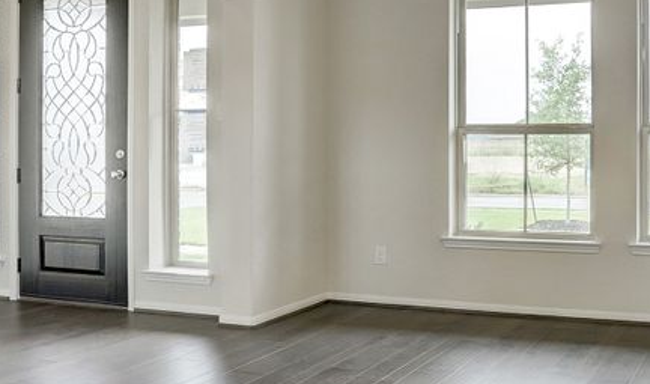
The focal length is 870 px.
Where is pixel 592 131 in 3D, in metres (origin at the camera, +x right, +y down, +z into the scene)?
(1.75, -0.39, 5.51)

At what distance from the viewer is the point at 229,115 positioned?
569 centimetres

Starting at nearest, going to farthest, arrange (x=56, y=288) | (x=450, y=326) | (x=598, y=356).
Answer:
(x=598, y=356), (x=450, y=326), (x=56, y=288)

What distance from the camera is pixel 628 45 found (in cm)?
535

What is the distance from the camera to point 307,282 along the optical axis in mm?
6210

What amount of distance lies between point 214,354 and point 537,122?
256 cm

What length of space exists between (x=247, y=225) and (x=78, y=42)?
2.00 m

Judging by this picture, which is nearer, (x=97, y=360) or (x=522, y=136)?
(x=97, y=360)

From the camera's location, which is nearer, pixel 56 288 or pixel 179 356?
pixel 179 356

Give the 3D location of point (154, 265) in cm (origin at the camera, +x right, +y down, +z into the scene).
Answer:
(-115, 50, 625)

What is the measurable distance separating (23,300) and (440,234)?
311 cm

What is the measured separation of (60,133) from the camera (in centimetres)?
658

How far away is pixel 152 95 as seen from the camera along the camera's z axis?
6149mm

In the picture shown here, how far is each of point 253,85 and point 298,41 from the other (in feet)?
2.15

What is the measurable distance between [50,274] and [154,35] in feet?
6.28

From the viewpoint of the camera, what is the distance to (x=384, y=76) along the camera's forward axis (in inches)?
243

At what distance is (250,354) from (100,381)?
82 centimetres

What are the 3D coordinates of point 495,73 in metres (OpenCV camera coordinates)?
(1.19, -0.82, 5.87)

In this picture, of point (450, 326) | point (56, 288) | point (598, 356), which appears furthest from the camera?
point (56, 288)

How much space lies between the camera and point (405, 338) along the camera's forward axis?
524 cm

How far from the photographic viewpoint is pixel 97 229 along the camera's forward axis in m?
6.40

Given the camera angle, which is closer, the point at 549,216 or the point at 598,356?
the point at 598,356

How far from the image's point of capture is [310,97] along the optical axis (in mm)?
6200
